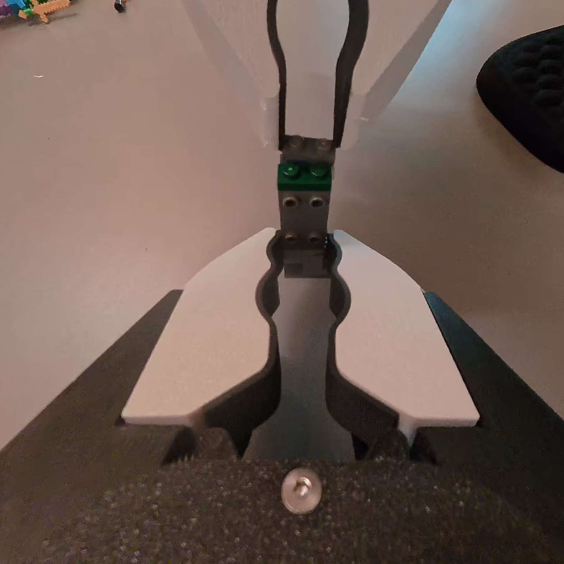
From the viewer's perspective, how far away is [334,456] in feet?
0.47

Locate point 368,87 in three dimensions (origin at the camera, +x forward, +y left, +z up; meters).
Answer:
(0.080, -0.022, 0.049)

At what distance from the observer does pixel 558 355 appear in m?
0.15

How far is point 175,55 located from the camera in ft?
0.80

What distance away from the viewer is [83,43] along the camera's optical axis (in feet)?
0.82

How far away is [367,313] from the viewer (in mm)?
86

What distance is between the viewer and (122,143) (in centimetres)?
21.1

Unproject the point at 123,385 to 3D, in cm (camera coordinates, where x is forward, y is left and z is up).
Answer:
(7.2, 3.1, -2.0)

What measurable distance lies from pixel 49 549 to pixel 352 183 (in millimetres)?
189

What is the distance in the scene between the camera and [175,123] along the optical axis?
0.711 ft

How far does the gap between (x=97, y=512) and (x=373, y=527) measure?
0.124 ft

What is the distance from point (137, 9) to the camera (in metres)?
0.27

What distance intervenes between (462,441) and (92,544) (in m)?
0.06

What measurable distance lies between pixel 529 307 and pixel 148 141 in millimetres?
237

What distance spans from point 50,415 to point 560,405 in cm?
18.7

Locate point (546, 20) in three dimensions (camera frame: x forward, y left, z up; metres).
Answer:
(0.254, -0.225, 0.224)

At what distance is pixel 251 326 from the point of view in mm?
84
